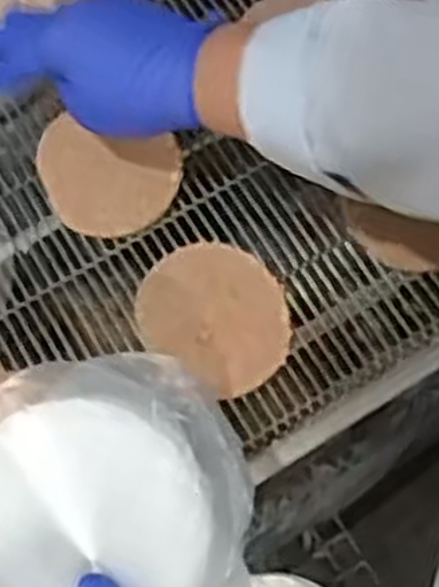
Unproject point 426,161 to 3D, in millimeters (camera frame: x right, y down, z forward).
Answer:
(88, -57, 440)

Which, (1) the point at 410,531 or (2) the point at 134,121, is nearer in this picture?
(2) the point at 134,121

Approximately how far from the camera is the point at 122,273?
588mm

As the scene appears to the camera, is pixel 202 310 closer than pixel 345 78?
No

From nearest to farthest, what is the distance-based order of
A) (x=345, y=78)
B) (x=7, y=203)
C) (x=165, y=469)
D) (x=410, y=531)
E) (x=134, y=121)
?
(x=345, y=78)
(x=165, y=469)
(x=134, y=121)
(x=7, y=203)
(x=410, y=531)

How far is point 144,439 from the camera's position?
1.604ft

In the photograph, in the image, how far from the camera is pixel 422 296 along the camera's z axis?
57.8 centimetres

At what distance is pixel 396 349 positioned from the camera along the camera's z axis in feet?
1.88

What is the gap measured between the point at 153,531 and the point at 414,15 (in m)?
0.26

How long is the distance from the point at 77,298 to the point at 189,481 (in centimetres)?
14.8

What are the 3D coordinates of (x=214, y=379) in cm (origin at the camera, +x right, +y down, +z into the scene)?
(-0.3, 4.5, 55.8)

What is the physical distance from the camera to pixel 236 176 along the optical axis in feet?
1.96

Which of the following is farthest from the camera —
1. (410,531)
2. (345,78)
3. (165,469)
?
(410,531)

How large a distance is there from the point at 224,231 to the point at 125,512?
0.570 ft

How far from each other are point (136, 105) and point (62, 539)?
0.720 ft

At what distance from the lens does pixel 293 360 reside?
568 millimetres

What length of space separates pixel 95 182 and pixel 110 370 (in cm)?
14.4

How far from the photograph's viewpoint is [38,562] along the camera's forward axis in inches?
19.20

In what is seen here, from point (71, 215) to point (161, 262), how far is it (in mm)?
62

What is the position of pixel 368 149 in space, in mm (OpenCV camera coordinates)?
(66, -63, 452)

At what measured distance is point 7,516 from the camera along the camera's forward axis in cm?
48.8

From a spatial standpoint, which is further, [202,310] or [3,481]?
[202,310]

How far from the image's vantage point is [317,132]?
465 millimetres
